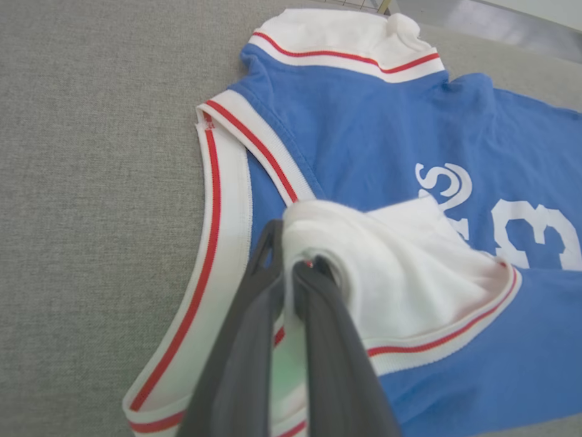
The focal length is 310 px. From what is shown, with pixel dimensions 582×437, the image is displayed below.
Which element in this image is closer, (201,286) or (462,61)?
(201,286)

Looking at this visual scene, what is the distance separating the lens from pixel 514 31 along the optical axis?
1.081m

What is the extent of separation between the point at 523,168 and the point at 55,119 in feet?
1.081

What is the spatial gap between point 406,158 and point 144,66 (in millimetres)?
186

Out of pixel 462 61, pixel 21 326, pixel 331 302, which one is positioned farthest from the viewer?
pixel 462 61

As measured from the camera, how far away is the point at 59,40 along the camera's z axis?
0.599ft

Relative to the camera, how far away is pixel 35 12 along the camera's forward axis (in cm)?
18.7

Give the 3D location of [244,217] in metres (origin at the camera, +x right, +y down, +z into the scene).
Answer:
(-0.026, -0.001, 0.170)

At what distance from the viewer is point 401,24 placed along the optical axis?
258mm

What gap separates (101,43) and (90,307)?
170mm

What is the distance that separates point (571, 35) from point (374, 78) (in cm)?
157.3

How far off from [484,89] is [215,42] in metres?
0.214

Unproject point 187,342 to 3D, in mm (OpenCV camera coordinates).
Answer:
(-49, 59, 144)

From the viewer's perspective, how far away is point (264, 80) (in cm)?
19.8

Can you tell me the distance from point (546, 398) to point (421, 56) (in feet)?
0.823

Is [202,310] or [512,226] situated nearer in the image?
[202,310]

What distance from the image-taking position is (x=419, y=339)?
12.4cm

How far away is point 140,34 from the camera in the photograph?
0.200m

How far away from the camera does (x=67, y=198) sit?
5.93 inches

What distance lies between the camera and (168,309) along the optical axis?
147mm

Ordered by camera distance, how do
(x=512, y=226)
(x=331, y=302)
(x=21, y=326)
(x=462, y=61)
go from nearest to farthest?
(x=331, y=302), (x=21, y=326), (x=512, y=226), (x=462, y=61)

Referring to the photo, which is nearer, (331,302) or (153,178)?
(331,302)

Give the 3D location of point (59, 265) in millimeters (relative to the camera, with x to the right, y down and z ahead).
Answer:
(-112, 23, 140)
